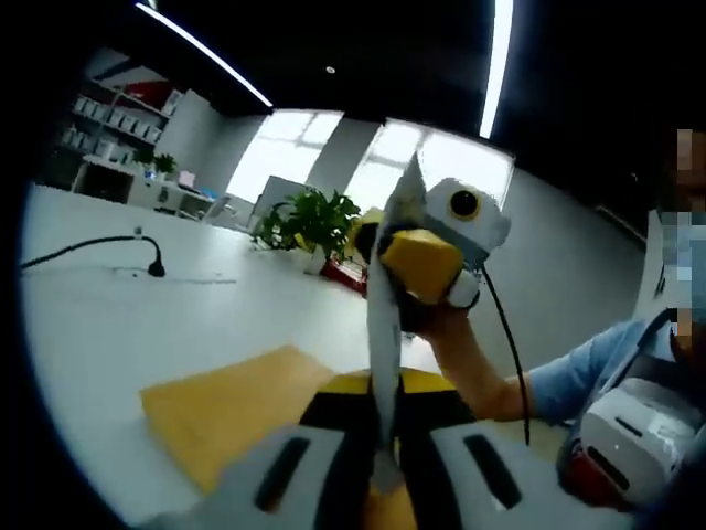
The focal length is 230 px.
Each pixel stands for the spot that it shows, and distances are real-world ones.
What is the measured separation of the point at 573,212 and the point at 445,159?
1679 millimetres

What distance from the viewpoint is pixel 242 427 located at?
0.12m

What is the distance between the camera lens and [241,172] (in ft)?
10.50

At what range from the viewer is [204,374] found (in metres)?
0.14

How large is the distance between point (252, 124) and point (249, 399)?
4.83m

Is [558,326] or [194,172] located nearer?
[558,326]

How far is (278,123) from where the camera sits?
3.09 meters

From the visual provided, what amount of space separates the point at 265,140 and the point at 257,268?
3.65 m

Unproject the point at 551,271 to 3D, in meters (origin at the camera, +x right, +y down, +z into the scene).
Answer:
(1.847, -0.006, 1.988)

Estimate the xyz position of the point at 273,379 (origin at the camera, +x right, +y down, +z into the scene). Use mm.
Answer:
(-104, 106, 195)

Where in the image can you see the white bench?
(99,320)

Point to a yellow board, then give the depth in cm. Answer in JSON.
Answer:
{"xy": [226, 409], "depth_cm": 12.7}

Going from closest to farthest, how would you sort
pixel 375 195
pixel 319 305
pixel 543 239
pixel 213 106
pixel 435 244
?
pixel 435 244 < pixel 319 305 < pixel 543 239 < pixel 375 195 < pixel 213 106

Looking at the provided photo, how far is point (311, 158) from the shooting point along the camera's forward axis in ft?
9.35

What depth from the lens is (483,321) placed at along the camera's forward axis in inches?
85.95

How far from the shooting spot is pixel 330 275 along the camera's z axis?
3.461 feet

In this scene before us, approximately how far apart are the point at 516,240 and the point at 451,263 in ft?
8.27

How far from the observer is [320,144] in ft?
9.28

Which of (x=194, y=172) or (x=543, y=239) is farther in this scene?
(x=194, y=172)
